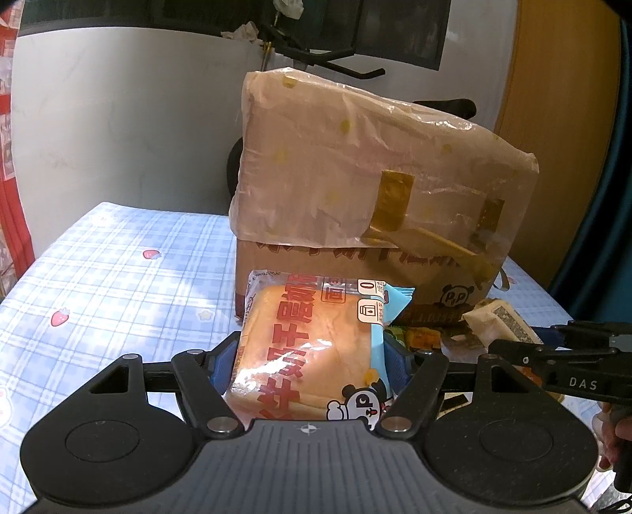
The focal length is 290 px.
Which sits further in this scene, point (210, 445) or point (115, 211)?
point (115, 211)

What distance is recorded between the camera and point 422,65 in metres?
1.02

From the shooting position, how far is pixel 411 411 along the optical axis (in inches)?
2.50

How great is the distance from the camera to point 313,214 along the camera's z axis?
232 mm

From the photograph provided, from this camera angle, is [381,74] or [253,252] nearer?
[253,252]

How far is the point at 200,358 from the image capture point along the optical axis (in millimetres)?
97

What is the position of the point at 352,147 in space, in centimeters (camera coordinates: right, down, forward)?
(3.4, -8.7, 20.3)

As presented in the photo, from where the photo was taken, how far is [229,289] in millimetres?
334

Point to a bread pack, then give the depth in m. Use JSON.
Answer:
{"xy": [312, 348], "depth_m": 0.128}

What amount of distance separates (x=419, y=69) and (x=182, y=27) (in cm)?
107.6

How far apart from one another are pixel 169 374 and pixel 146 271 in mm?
295

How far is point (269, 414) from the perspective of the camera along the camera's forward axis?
0.11 m

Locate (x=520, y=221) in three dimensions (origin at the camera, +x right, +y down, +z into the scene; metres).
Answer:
(0.234, -0.049, 0.260)

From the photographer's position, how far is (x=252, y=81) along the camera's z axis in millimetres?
179

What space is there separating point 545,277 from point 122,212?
98.8cm

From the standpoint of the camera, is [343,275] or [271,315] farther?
[343,275]

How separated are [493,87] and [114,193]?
1615 mm

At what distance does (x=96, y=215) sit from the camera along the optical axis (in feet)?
1.44
